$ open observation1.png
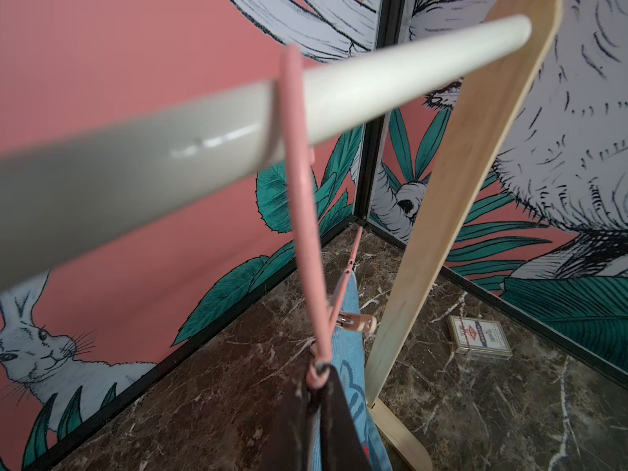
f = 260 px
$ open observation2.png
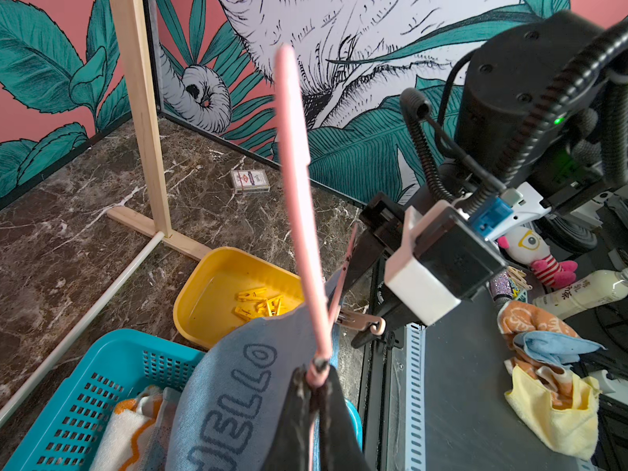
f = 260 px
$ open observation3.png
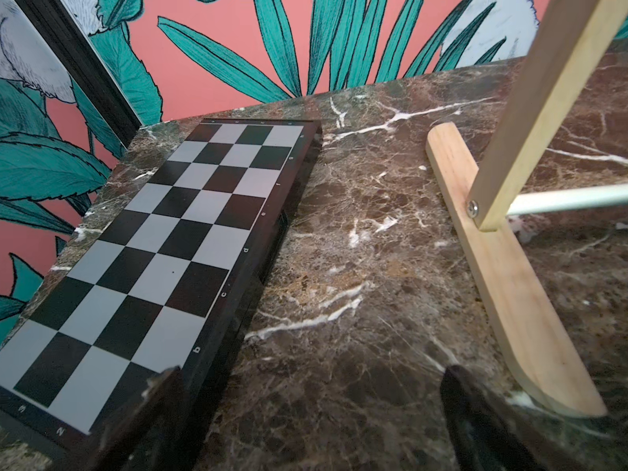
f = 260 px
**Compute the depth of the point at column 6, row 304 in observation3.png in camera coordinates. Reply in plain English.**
Around 0.244 m.

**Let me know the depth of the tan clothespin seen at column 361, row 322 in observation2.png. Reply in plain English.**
Estimated at 0.217 m.

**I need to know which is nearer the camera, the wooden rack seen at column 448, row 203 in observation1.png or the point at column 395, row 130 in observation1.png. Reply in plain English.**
Should be the wooden rack seen at column 448, row 203 in observation1.png.

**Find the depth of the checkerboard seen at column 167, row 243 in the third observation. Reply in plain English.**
That's 0.197 m.

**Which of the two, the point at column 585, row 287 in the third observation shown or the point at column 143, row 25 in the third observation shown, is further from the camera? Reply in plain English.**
I think the point at column 143, row 25 in the third observation shown.

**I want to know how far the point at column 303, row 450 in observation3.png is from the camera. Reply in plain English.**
The camera is 0.137 m from the point at column 303, row 450 in observation3.png.

